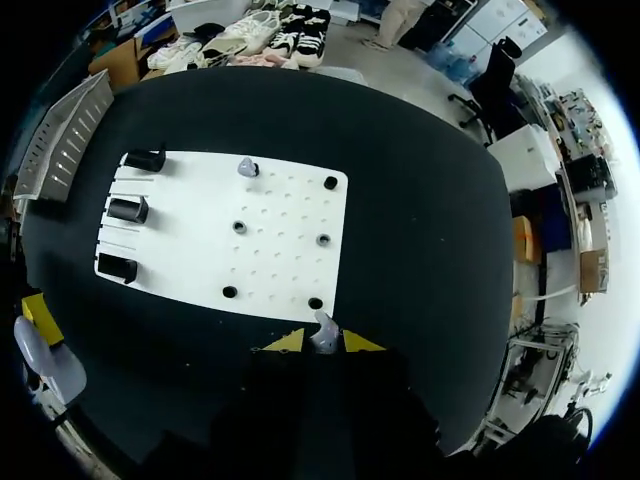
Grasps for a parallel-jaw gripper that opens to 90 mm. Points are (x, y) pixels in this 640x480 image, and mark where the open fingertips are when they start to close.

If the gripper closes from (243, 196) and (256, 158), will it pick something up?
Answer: Yes

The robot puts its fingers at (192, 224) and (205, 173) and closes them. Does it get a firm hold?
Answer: No

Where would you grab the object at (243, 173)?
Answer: [[231, 182], [266, 172]]

